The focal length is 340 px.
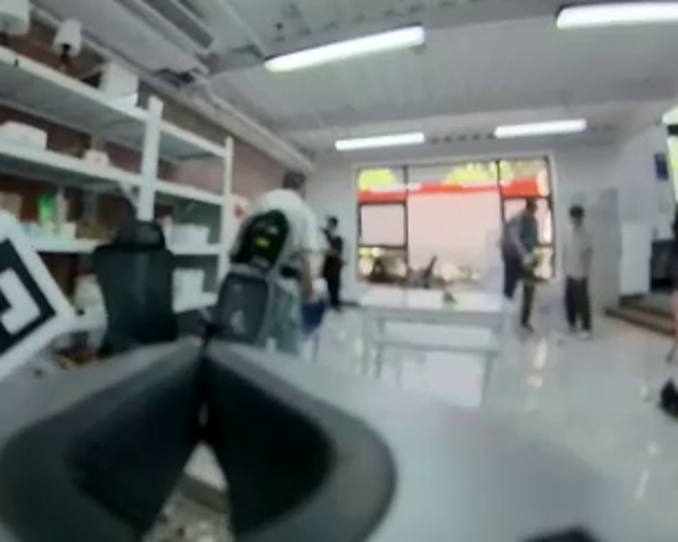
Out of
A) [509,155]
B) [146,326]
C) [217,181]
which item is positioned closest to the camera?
[146,326]

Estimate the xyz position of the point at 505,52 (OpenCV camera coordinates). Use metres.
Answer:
(1.794, -1.960, 2.959)

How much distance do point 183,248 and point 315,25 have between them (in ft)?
7.24

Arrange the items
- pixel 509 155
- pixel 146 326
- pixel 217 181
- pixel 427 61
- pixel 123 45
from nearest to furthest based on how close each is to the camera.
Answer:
pixel 146 326 < pixel 123 45 < pixel 427 61 < pixel 217 181 < pixel 509 155

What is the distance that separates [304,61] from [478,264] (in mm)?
4905

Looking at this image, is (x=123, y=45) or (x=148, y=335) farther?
(x=123, y=45)

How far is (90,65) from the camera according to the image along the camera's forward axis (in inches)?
67.64

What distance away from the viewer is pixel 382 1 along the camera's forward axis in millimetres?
2206

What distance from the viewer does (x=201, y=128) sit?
3320mm

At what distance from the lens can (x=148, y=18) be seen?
1.62 m

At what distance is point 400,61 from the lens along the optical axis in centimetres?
311.4

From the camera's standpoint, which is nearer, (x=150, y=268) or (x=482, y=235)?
(x=150, y=268)

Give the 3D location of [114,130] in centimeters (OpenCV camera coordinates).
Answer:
(-154.6, -96.7, 184.9)

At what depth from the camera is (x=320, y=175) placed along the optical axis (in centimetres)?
606.7

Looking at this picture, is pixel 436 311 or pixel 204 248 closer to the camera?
pixel 436 311

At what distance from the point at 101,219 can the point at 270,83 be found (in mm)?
2497

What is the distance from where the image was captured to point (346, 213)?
6.11m

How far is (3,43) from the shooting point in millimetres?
779

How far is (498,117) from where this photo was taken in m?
4.30

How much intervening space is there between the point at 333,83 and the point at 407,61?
873mm

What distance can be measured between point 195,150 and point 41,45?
4.955 ft

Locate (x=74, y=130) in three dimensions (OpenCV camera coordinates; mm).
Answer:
(-1812, -941, 1695)

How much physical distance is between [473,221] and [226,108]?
15.236ft
